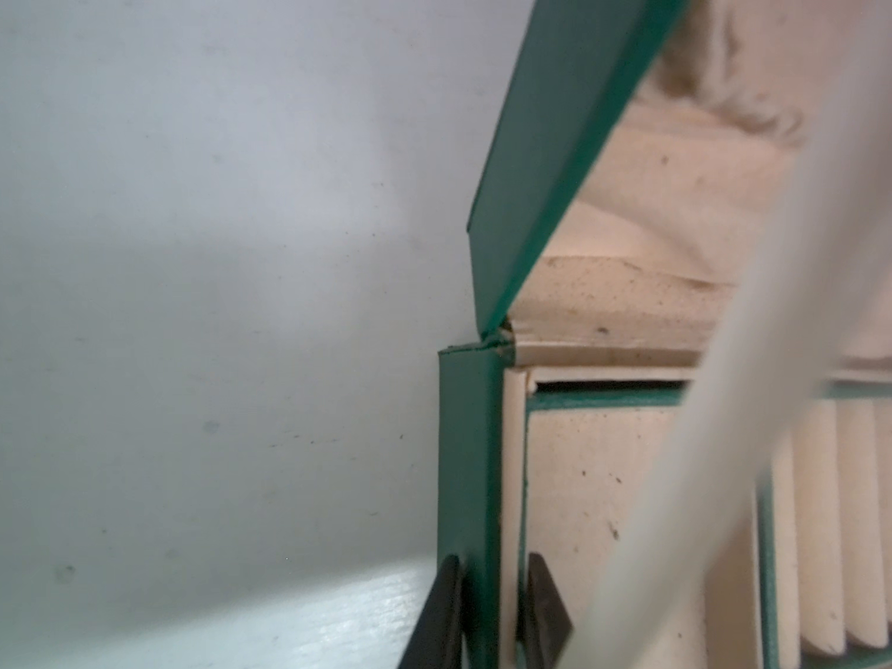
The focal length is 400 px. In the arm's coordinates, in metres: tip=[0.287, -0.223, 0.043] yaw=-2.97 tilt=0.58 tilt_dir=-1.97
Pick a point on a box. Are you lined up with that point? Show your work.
Box: pixel (884, 589)
Going straight down, the gripper lands at: (495, 572)
Offset right in the picture ≈ 0.139 m
Offset up in the picture ≈ -0.026 m
Picture right, in the arm's axes = (cos(yaw), sin(yaw)) = (cos(-2.97), sin(-2.97)) = (-0.985, -0.171)
Picture up, in the arm's axes = (-sin(yaw), cos(yaw)) = (0.171, -0.985)
Move = offset right · picture right + offset up · picture up = 0.139 · (-0.985, -0.171) + (-0.026) · (0.171, -0.985) = (-0.141, 0.002) m
Goal = tip + move = (0.287, -0.223) + (-0.141, 0.002) = (0.146, -0.221) m
Length of the move = √((-0.141)² + 0.002²) = 0.141 m
Lined up (within 0.02 m)? 0.141 ≥ 0.02, so no
